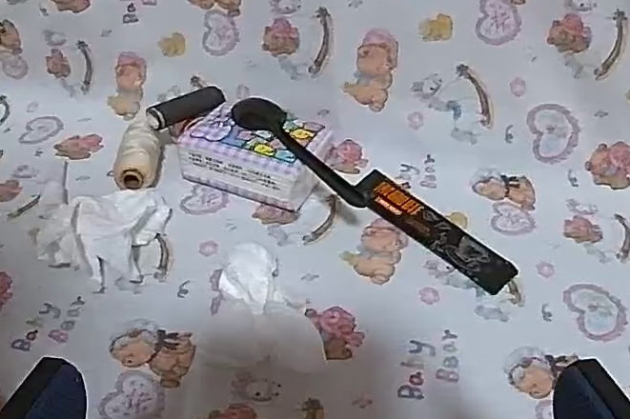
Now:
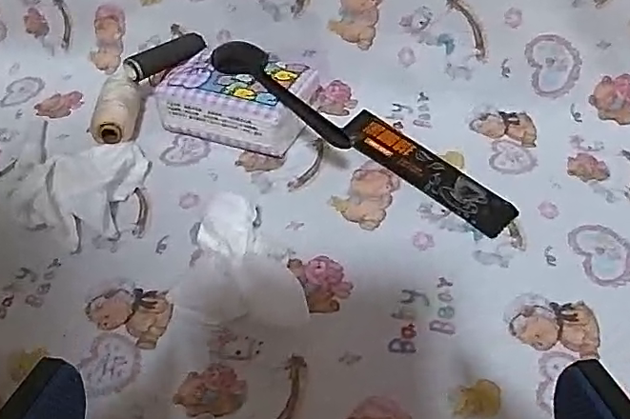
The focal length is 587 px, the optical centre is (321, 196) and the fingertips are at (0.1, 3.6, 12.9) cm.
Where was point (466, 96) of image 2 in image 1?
[470, 160]
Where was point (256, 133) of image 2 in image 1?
[274, 188]
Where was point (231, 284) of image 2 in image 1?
[252, 330]
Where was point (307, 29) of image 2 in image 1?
[323, 89]
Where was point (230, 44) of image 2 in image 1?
[249, 100]
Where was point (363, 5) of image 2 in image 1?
[378, 69]
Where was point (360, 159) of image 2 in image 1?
[371, 216]
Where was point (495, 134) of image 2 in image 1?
[496, 197]
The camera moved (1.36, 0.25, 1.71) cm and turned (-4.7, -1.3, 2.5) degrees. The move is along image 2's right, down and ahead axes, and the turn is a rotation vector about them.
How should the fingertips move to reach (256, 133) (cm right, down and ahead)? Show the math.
In image 1: (274, 188)
Lens distortion: small
Corrected for the turn = (274, 188) rotated by (4.7, 1.3, -2.5) degrees = (286, 142)
Shift in x = 286 - 256 = 30 px
Pixels from centre = 286 - 321 = -35 px
Depth = (focal length * move right - pixels from centre * move ahead) / shift = (587 * 1.36 - (-35) * 1.71) / 30 = (798.32 - (-59.85)) / 30 = 858.17 / 30 = 28.6 cm
Right of the camera = (x - centre x) * depth / focal length = (256 - 321) * 28.6 / 587 = -3.2 cm
Down from the camera = (y - centre y) * depth / focal length = (133 - 196) * 28.6 / 587 = -3.1 cm
From the fingertips = (right, down, depth) - fingertips = (-3.2, -3.1, 28.6) - (0.1, 3.6, 12.9) = (-3.3, -6.7, 15.7) cm
Between the fingers? no
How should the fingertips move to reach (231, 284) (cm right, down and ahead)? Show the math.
In image 1: (252, 330)
Lens distortion: small
Corrected for the turn = (252, 330) rotated by (4.7, 1.3, -2.5) degrees = (271, 282)
Shift in x = 271 - 231 = 40 px
Pixels from centre = 271 - 321 = -50 px
Depth = (focal length * move right - pixels from centre * move ahead) / shift = (587 * 1.36 - (-50) * 1.71) / 40 = (798.32 - (-85.5)) / 40 = 883.82 / 40 = 22.1 cm
Right of the camera = (x - centre x) * depth / focal length = (231 - 321) * 22.1 / 587 = -3.4 cm
Down from the camera = (y - centre y) * depth / focal length = (284 - 196) * 22.1 / 587 = 3.3 cm
From the fingertips = (right, down, depth) - fingertips = (-3.4, 3.3, 22.1) - (0.1, 3.6, 12.9) = (-3.5, -0.3, 9.2) cm
Between the fingers? no
